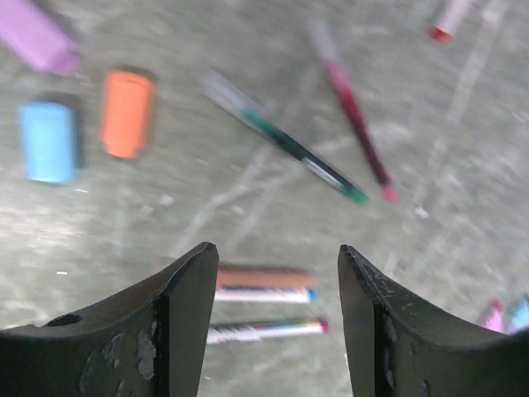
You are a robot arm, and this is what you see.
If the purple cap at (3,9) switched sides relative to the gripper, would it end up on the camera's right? Yes.
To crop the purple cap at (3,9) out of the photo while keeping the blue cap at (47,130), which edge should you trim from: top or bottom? Top.
